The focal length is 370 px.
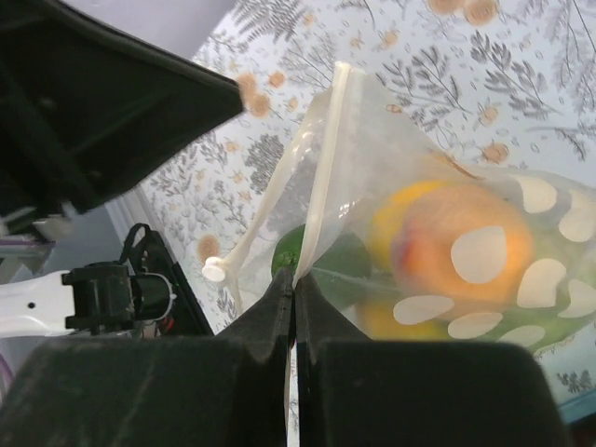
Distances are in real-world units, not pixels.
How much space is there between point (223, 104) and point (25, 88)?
0.241 ft

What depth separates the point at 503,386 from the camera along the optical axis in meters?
0.031

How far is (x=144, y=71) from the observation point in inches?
5.38

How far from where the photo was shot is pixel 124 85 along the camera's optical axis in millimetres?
134

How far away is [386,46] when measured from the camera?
15.63 inches

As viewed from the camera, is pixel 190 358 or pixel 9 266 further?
pixel 9 266

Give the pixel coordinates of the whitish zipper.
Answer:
[321, 178]

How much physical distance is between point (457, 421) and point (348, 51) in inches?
17.71

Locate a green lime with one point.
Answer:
(340,270)

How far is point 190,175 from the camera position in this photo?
1.734 ft

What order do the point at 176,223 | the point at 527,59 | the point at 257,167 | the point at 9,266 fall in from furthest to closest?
the point at 9,266 → the point at 176,223 → the point at 257,167 → the point at 527,59

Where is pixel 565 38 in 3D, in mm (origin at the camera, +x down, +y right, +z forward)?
(-165, 233, 316)

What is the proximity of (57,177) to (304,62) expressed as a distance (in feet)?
1.257

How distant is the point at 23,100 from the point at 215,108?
0.235ft

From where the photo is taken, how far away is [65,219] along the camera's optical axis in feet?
0.416

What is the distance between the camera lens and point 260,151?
1.540 ft

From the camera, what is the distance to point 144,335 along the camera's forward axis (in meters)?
0.511

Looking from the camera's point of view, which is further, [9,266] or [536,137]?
[9,266]

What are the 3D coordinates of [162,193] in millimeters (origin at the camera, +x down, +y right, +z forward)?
(-52, -206, 555)
